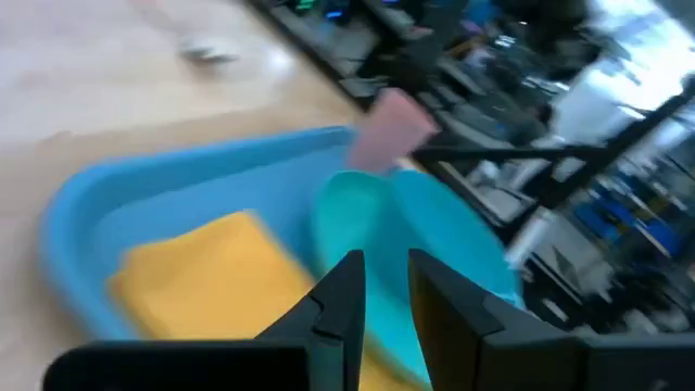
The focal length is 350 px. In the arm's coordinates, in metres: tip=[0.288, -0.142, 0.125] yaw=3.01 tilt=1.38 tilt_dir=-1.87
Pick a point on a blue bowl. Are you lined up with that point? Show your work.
Blue bowl: pixel (361, 213)
Going straight down, the gripper lands: below the image
Error right in the image ≈ 0.089 m
Error up in the image ≈ 0.210 m
Image right, in the arm's axes = (cos(yaw), sin(yaw)) = (cos(3.01), sin(3.01)) = (-0.991, 0.131)
Image up, in the arm's axes = (-sin(yaw), cos(yaw)) = (-0.131, -0.991)
Move = error right × image right + error up × image up = 0.089 × (-0.991, 0.131) + 0.210 × (-0.131, -0.991) = (-0.116, -0.196) m
Goal = tip + move = (0.288, -0.142) + (-0.116, -0.196) = (0.172, -0.338) m
Length of the move = √((-0.116)² + (-0.196)²) = 0.228 m
Lined up (within 0.02 m)? 0.228 ≥ 0.02, so no
